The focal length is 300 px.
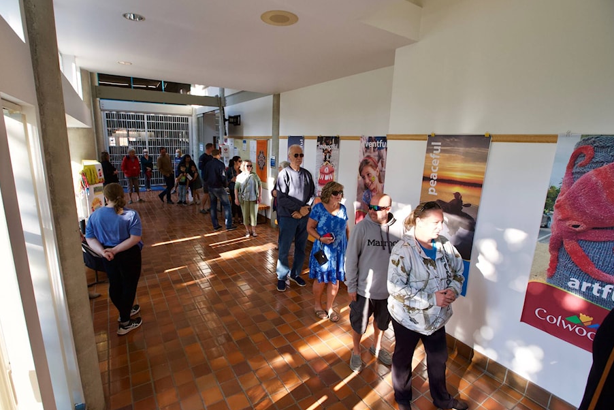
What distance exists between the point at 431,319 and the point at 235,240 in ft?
15.1

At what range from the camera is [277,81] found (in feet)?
17.4

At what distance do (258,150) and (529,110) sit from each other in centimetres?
623

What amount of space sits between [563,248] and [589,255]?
5.6 inches

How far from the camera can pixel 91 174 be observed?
4.94 metres

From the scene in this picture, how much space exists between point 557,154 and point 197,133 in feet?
42.1

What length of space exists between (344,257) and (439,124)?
1681 mm

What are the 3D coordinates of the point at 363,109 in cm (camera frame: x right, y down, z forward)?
(86, -146, 461)

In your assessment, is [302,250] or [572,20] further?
[302,250]

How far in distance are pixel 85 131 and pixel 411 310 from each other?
6.30 metres

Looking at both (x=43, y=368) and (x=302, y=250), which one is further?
(x=302, y=250)

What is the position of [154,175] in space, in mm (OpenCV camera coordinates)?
(-6475, -1256, 12575)

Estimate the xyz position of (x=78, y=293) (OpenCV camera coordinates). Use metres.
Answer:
(-1.54, 0.60, 1.98)

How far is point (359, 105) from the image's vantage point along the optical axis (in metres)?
4.67

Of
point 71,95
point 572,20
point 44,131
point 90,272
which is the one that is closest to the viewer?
point 44,131

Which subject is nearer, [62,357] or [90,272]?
[62,357]

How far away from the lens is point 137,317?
330 cm

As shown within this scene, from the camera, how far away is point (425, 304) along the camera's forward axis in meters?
2.07

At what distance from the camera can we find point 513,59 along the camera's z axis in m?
2.43

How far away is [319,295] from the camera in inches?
139

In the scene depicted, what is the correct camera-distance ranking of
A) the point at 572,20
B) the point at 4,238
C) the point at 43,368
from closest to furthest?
the point at 4,238 < the point at 43,368 < the point at 572,20

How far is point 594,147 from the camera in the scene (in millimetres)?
2067

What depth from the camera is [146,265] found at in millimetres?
4681
